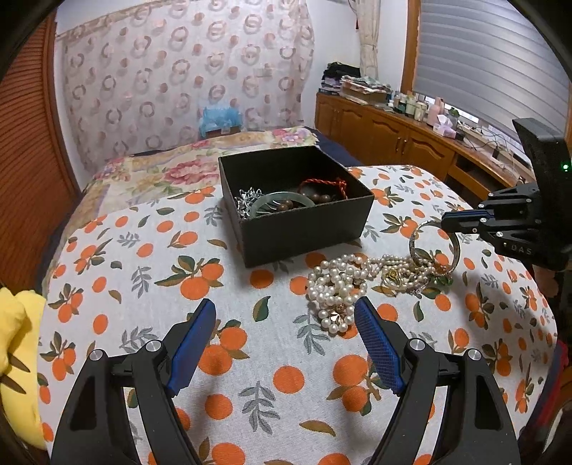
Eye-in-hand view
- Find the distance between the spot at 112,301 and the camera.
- I'd estimate 16 cm.
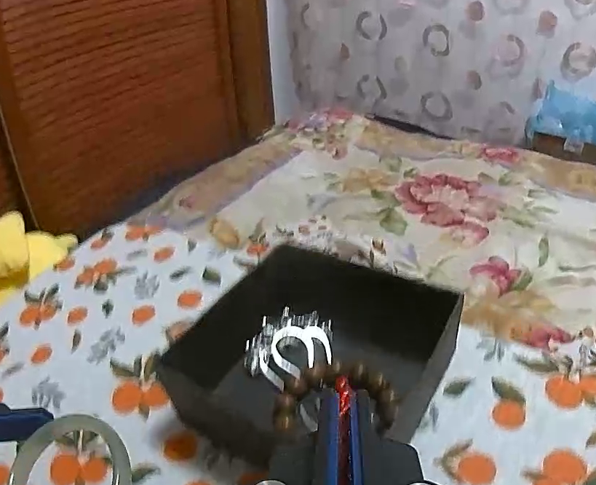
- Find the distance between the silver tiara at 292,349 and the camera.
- I'd estimate 29 cm.
